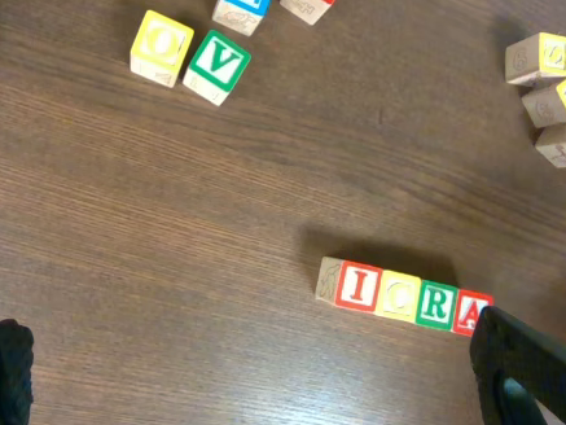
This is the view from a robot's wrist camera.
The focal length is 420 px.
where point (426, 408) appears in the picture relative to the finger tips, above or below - Below
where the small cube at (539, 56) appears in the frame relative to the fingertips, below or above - Above
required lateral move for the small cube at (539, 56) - Right
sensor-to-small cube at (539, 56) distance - 32.1 centimetres
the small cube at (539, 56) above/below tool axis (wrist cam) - Up 2.5 centimetres
